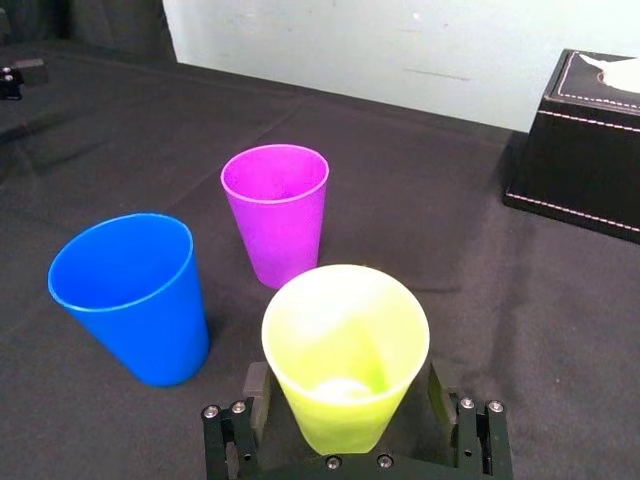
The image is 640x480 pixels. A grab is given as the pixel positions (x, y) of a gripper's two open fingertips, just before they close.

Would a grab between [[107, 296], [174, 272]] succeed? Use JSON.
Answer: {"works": false, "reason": "too_narrow"}

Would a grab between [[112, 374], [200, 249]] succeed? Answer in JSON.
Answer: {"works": true}

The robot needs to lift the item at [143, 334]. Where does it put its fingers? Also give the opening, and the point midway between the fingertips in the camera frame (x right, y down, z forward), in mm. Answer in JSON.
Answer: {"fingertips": [[54, 340], [221, 262]], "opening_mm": 86, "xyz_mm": [-91, 27, 200]}

